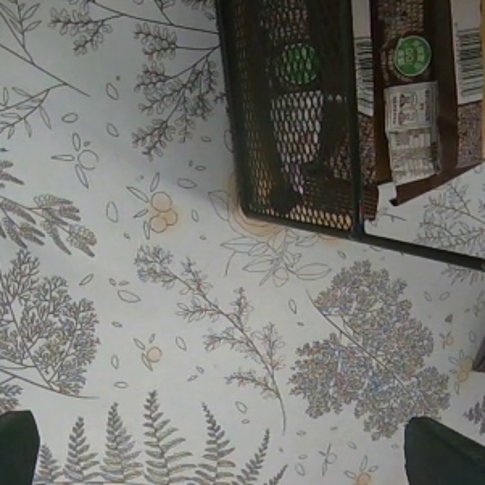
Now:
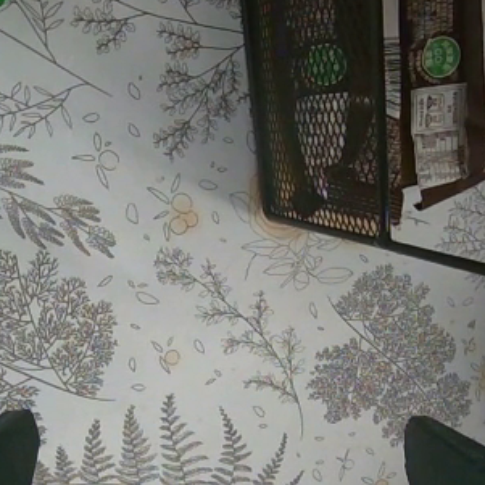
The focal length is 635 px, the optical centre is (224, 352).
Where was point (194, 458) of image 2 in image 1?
[178, 454]
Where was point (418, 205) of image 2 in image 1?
[393, 201]
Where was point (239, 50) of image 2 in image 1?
[215, 51]
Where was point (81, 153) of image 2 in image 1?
[60, 153]
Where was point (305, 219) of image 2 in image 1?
[282, 216]
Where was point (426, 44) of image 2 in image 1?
[397, 43]
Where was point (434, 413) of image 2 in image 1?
[414, 406]
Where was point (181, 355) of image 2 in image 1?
[163, 352]
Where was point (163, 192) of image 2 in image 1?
[142, 191]
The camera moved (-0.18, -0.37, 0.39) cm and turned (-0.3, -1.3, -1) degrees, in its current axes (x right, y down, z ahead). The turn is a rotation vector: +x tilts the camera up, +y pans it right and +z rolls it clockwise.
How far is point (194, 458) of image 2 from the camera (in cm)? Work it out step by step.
In image 1: (178, 454)
Lens distortion: small
Without the rotation = (178, 454) rotated by (0.3, 1.3, 1) degrees = (191, 450)
Disparity in y = 450 − 458 = -8 px, too small to triangulate
Depth by eye ≈ 32.6 cm
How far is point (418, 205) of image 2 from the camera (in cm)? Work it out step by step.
In image 1: (393, 201)
Lens distortion: small
Without the rotation = (393, 201) rotated by (0.3, 1.3, 1) degrees = (411, 200)
Disparity in x = 411 − 418 = -7 px, too small to triangulate
Depth by eye ≈ 28.6 cm
